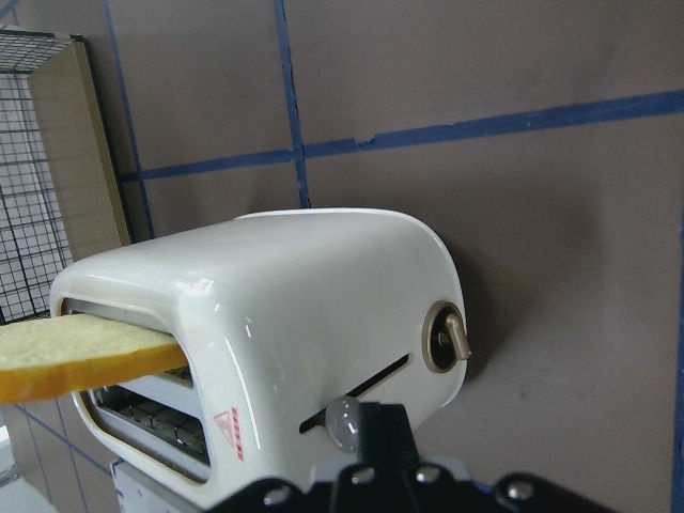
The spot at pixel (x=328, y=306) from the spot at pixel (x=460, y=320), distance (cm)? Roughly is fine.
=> 8 centimeters
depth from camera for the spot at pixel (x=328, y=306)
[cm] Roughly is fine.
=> 22 centimeters
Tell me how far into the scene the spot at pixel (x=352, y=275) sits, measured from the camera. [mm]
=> 237 millimeters
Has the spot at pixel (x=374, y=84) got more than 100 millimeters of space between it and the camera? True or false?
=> true
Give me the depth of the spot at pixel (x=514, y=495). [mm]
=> 104 millimeters
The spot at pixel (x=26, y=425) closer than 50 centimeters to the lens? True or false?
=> false
